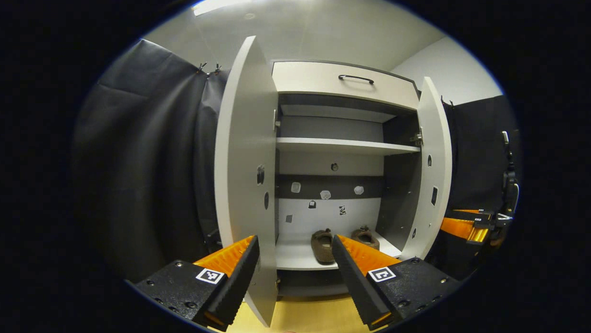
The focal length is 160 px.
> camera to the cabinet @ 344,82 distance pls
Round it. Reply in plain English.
40 cm, roughly.
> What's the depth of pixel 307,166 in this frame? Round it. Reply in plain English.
Depth: 67 cm.
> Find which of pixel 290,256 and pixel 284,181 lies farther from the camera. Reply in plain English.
That's pixel 284,181.
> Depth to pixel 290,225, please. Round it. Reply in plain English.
Estimated at 68 cm.
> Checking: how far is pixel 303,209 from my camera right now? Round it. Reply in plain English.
68 cm or so.
